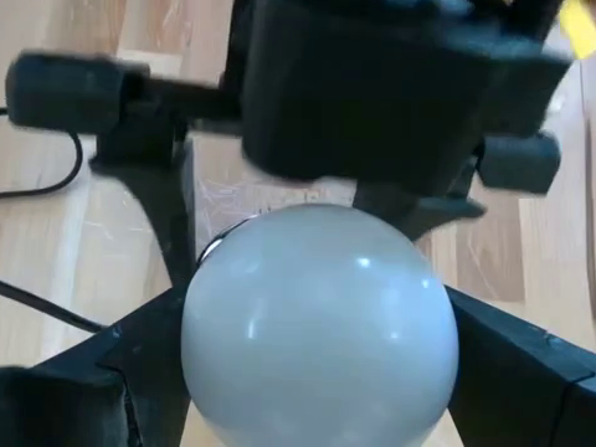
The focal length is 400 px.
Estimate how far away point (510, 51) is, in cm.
6.9
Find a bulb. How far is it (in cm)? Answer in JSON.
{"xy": [320, 334], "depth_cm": 7.0}
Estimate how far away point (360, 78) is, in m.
0.07
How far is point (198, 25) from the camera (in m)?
0.25
